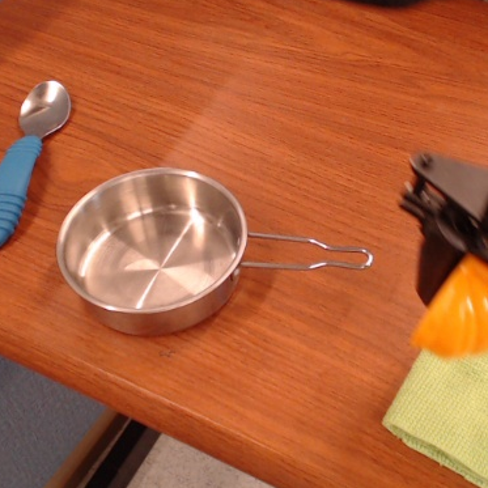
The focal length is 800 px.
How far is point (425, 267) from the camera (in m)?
0.340
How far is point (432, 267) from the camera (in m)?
0.337
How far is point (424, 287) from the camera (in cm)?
34.9
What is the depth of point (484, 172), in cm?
32.3
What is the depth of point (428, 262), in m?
0.337
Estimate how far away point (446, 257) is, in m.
0.327
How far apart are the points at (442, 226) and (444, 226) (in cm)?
0.1
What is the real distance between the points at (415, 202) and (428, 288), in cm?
4.1
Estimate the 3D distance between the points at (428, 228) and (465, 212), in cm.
1.6
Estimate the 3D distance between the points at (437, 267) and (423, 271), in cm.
1.0
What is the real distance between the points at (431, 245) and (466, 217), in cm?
1.9
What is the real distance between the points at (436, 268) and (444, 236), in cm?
2.1
